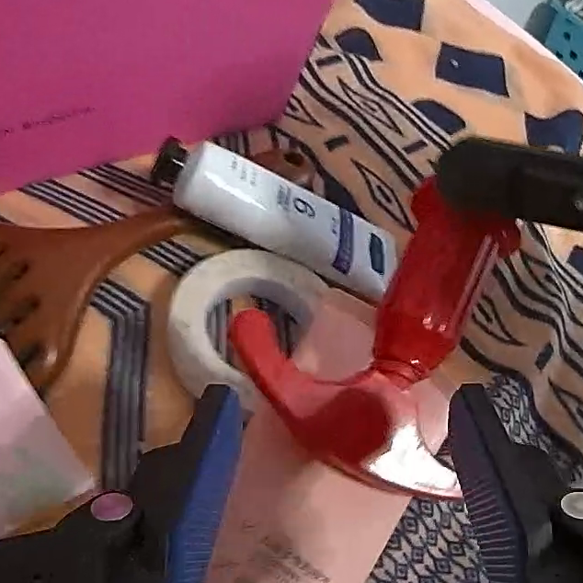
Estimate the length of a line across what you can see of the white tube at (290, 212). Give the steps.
Actual size ≈ 2.5 cm
Endpoints: (272, 251), (302, 188)
Size in the image = √((302 − 272)² + (251 − 188)²) = 70 px
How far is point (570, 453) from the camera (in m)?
0.19
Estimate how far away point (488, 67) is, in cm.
36.6
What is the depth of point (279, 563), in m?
0.12
